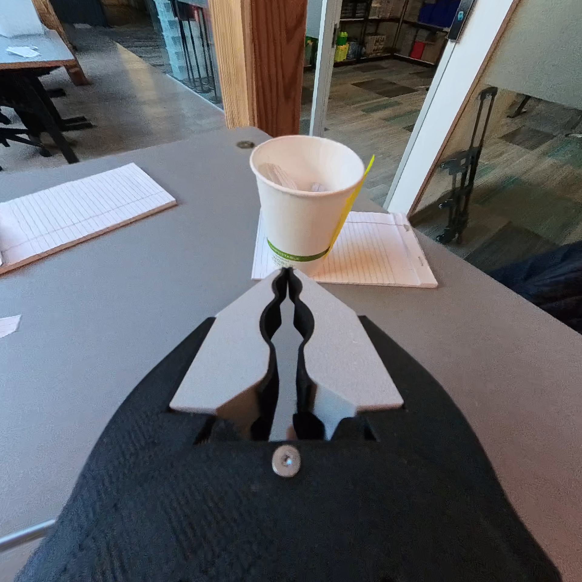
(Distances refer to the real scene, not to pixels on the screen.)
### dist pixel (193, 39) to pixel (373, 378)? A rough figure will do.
4.77 m

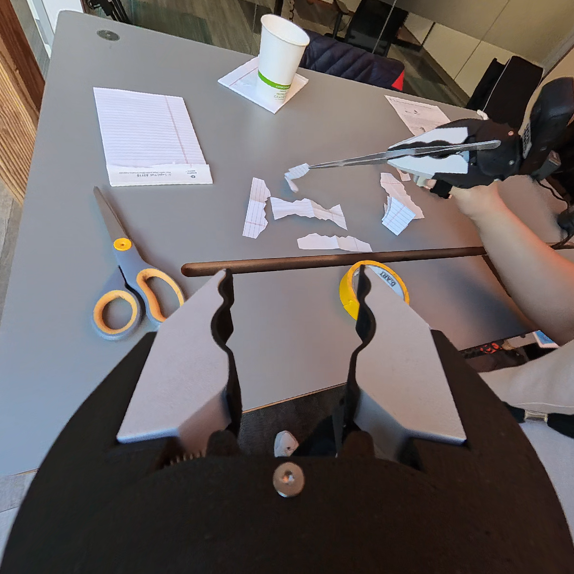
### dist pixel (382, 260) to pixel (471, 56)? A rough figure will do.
3.02 m

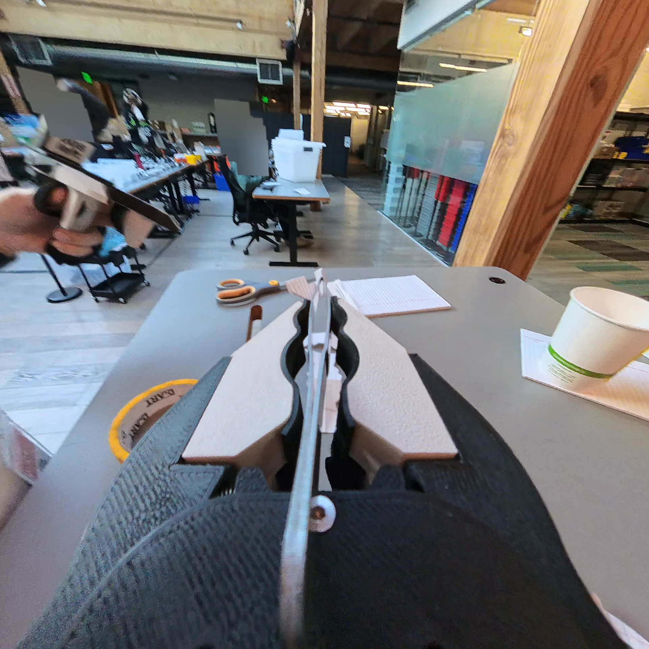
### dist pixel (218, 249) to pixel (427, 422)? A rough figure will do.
3.72 m

